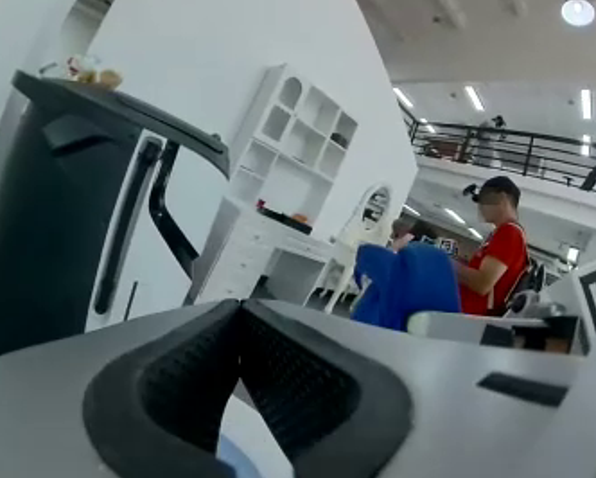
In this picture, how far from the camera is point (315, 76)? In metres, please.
I'd estimate 2.241 m.

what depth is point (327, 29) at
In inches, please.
Somewhere near 83.6 in.

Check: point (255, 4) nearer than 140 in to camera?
yes

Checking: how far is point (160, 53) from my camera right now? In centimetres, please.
I'd say 144.5 cm.

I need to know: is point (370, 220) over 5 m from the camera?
no

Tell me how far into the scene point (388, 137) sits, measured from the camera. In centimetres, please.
314.3 cm.

